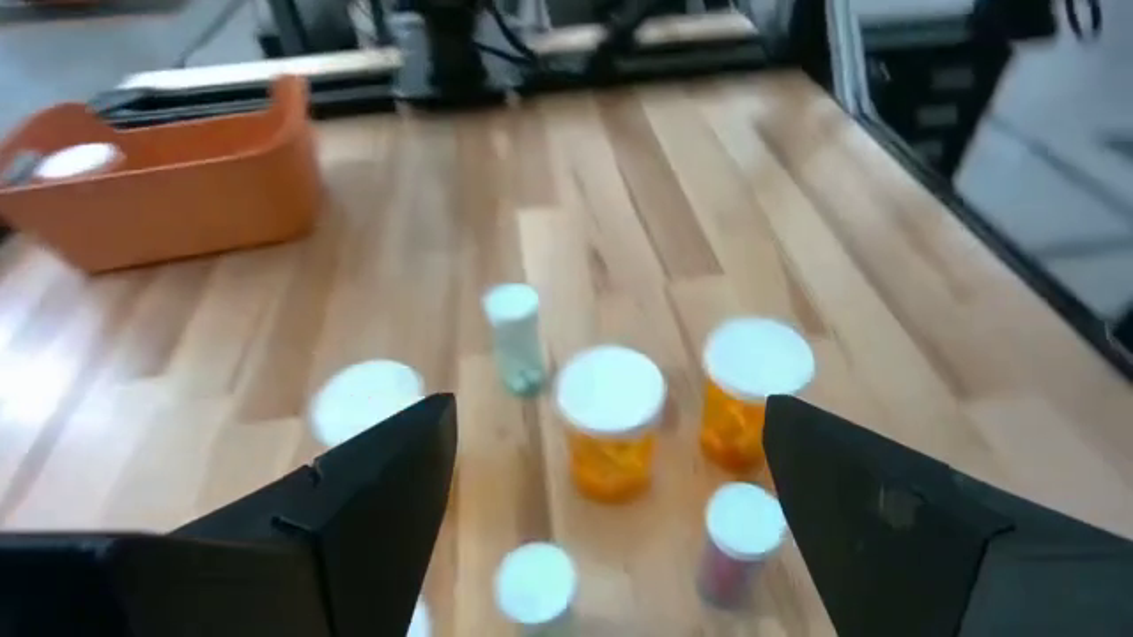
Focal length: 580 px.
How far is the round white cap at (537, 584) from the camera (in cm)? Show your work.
True size ~ 2.7 cm
Edge pixels: (494, 584), (576, 584)
Apparent size = 576 - 494 = 82 px
Distance = focal length * true size / apparent size = 580 * 2.7 / 82 = 19.1 cm
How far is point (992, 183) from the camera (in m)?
1.911
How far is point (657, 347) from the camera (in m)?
0.337
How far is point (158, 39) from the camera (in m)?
3.083
